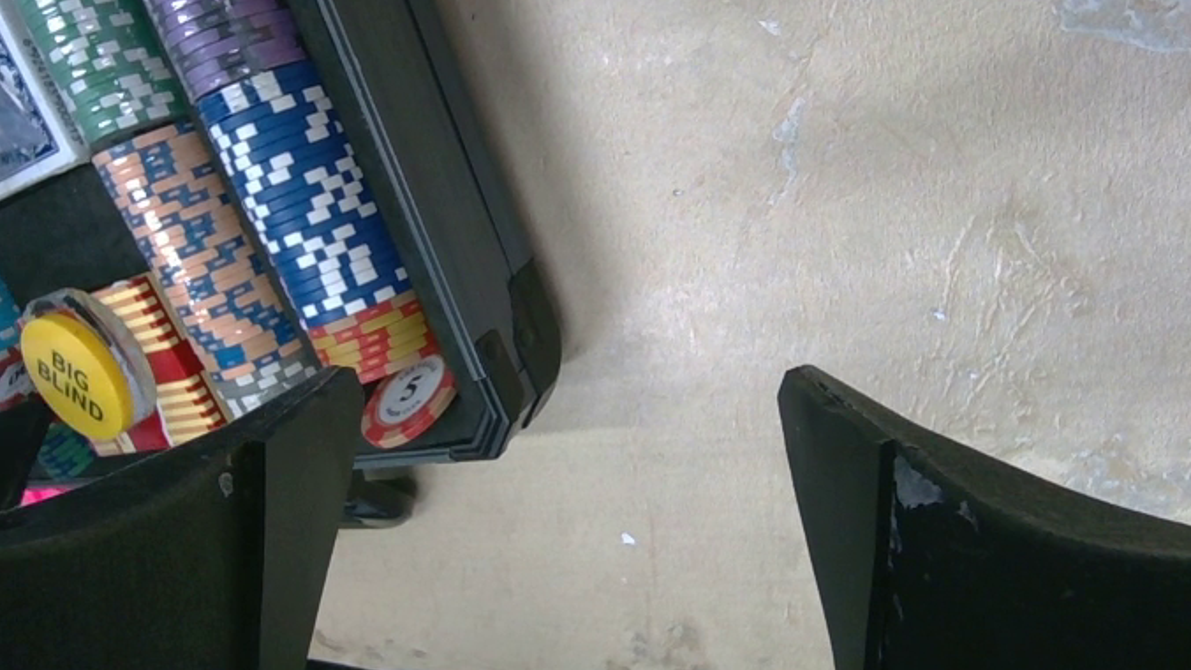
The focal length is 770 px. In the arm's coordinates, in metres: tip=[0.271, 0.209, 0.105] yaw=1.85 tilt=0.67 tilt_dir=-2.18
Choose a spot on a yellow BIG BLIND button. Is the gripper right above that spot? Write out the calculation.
Yellow BIG BLIND button: pixel (78, 378)
Where the gripper would land: (714, 243)
Gap right in the image ≈ -0.203 m
Gap up in the image ≈ -0.054 m
Image right, in the arm's axes = (cos(yaw), sin(yaw)) = (cos(1.85), sin(1.85)) = (-0.276, 0.961)
Image up, in the arm's axes = (-sin(yaw), cos(yaw)) = (-0.961, -0.276)
Move = gap right * image right + gap up * image up = -0.203 * (-0.276, 0.961) + (-0.054) * (-0.961, -0.276) = (0.108, -0.180) m
Target = tip + move = (0.271, 0.209) + (0.108, -0.180) = (0.379, 0.029) m
Distance to move = sqrt(0.108^2 + (-0.180)^2) = 0.210 m
Lined up (within 0.02 m)? 0.210 >= 0.02, so no
